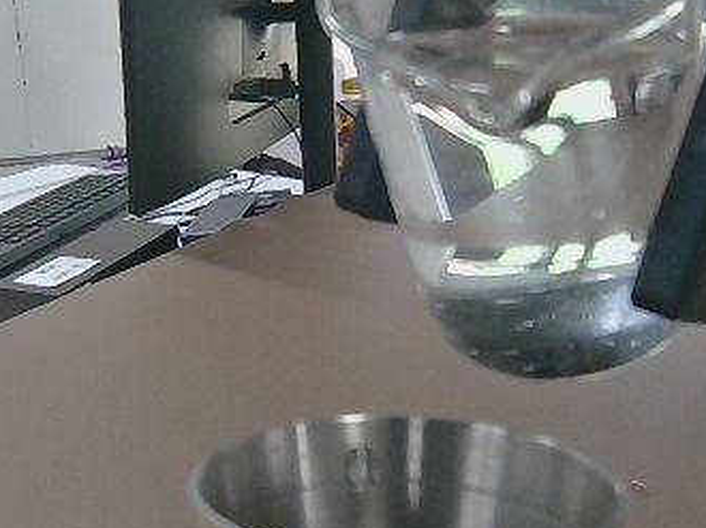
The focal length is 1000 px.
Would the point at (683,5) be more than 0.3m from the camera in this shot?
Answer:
no
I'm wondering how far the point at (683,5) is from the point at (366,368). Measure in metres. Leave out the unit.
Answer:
0.52
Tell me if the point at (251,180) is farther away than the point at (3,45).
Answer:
no
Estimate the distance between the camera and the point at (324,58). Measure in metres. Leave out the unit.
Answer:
1.09
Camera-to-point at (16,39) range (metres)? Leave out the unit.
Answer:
2.26
